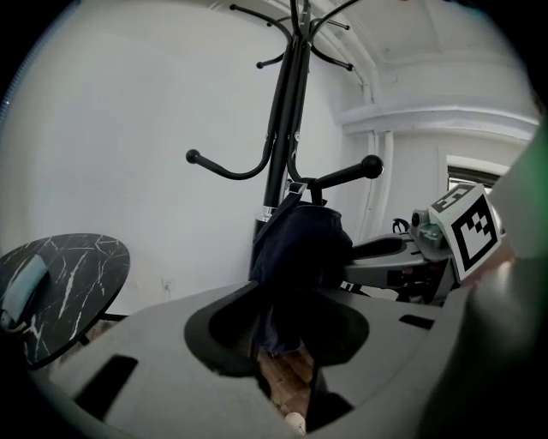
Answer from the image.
- What is the depth value of the point at (250, 123), in centimetres? A rough figure will do.
- 73 centimeters.
- What is the depth value of the point at (223, 182), in centimetres? A rough figure will do.
- 73 centimeters.
- What is the depth value of the point at (393, 205), in centimetres? A rough figure will do.
- 106 centimeters.
